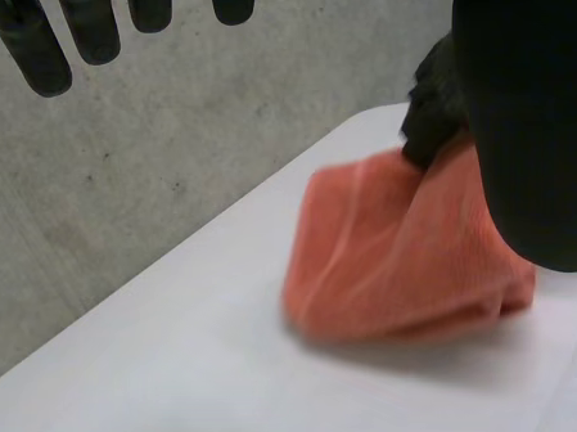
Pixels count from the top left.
### Judging from the image, how far is the surface at <88, 301> from the surface at <279, 188>? (in cm) Number only.
32.7

### Is the separation between the surface at <88, 301> and the camera under 100 centimeters?
yep

### Find the distance between the surface at <63, 224> and the camera. (in cm) Number only.
63.4

### Is the surface at <49, 16> located more distant from the camera compared to the surface at <379, 325>?
yep

### Where along the depth axis is the surface at <438, 269>, counting from the camera? (in cm) Number only.
34.3

### Less than 200 centimeters between the lens and the surface at <279, 188>?
yep

### Could you work out the distance between the surface at <212, 278> and the surface at <379, 325>? (in cm) Number only.
27.2

### Can you tell how far the surface at <212, 278> is from the camera? (in cm) Number only.
60.0

